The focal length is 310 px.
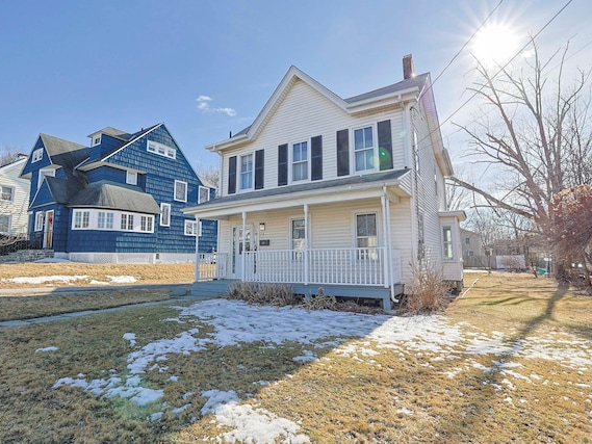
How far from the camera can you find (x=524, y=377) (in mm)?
3913

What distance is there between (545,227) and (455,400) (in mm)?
16730

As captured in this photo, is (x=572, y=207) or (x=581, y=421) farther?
(x=572, y=207)

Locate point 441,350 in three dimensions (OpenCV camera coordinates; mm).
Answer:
(2380, 2103, 4981)

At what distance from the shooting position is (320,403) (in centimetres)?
328

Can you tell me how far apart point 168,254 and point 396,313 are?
19.7 m

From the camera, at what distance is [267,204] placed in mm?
10680

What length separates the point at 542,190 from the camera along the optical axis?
66.0 feet

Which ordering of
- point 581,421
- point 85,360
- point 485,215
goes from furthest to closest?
point 485,215
point 85,360
point 581,421

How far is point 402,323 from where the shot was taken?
696cm

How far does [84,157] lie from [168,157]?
20.9 ft

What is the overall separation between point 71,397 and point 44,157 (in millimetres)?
26746

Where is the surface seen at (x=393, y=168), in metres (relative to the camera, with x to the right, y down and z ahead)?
(3.24, -1.75, 10.16)

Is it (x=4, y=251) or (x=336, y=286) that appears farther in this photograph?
(x=4, y=251)

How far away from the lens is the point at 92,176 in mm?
23045

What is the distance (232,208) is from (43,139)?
2127cm

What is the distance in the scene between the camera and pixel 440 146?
1528 cm

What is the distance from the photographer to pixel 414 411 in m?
3.13

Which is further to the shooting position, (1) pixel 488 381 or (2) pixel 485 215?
(2) pixel 485 215

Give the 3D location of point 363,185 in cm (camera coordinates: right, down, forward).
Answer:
(189, -101, 860)

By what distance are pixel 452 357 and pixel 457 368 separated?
0.50 meters

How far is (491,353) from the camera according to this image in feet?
16.0

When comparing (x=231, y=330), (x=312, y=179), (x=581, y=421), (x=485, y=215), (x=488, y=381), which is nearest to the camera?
(x=581, y=421)
